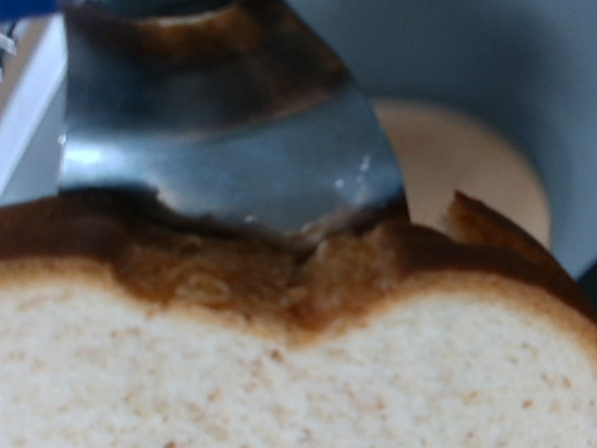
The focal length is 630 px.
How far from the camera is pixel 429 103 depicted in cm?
18.2

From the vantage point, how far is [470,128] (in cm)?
18.6

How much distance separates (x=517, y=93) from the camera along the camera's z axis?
0.182m

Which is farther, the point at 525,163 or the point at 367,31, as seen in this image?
the point at 525,163

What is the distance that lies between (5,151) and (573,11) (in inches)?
6.41

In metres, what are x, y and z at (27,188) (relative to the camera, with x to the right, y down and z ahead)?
(-0.080, -0.011, 0.189)

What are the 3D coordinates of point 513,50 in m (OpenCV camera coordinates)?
(0.060, -0.048, 0.175)

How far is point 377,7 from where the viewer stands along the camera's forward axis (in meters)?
0.167

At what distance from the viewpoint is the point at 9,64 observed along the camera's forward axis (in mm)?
169

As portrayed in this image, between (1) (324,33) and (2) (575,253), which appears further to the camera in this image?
(2) (575,253)

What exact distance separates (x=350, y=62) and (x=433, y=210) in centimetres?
4.8

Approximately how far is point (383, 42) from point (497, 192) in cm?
5.4

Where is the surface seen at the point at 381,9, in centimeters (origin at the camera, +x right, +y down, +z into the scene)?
(2.2, -5.7, 16.8)

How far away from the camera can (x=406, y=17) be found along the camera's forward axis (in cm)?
16.9

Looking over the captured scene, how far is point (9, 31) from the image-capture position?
0.165 m

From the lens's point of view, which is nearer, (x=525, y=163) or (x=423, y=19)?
(x=423, y=19)

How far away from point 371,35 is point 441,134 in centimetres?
3.3

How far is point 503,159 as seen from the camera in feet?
0.610

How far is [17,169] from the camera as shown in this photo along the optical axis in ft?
0.609

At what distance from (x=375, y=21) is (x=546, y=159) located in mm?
70
